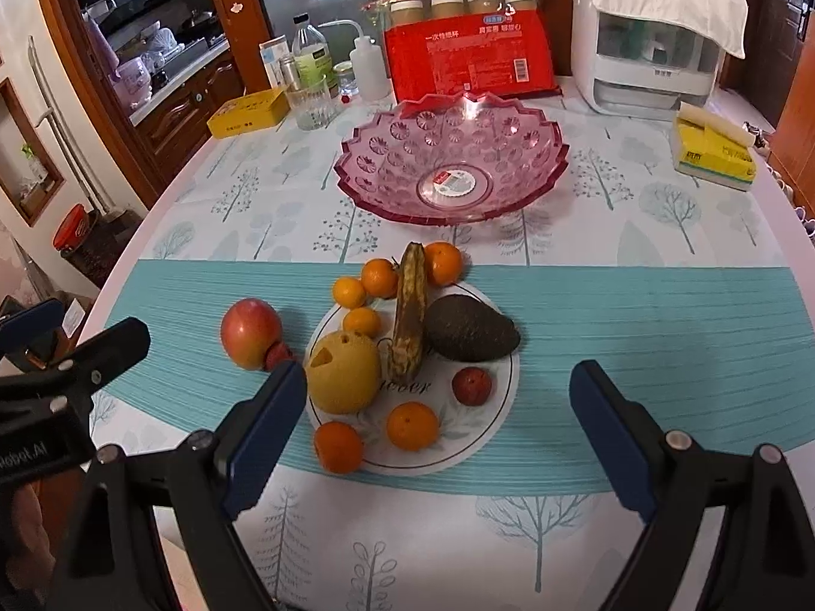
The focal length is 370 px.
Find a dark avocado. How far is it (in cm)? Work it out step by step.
Pixel: (470, 329)
Edge pixels: (424, 328), (518, 328)
Apparent size = 518 - 424 = 94 px
True size: about 7.9 cm
Depth = focal length * true size / apparent size = 370 * 7.9 / 94 = 31.1 cm
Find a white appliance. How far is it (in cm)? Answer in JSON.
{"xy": [647, 48], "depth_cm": 44.1}
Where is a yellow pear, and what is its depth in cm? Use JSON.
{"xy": [343, 372], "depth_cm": 27.0}
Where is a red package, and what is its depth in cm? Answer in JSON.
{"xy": [473, 57], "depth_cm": 53.6}
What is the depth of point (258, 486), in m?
0.075
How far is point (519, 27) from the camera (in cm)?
51.6
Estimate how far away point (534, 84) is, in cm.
57.3
